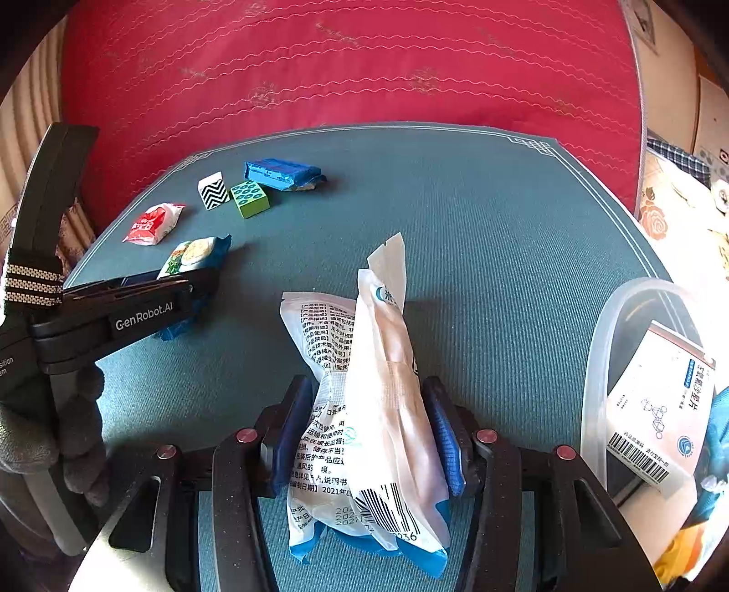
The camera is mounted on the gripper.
Comparing the biscuit packet at (194, 255) with the white plastic medical pack at (378, 392), the nearer to the camera is the white plastic medical pack.
The depth of point (393, 485) is 6.9 cm.
From where the picture was taken, point (474, 205) is about 22.5 cm away.
For point (235, 114) versus point (573, 365), the deeper object is point (235, 114).
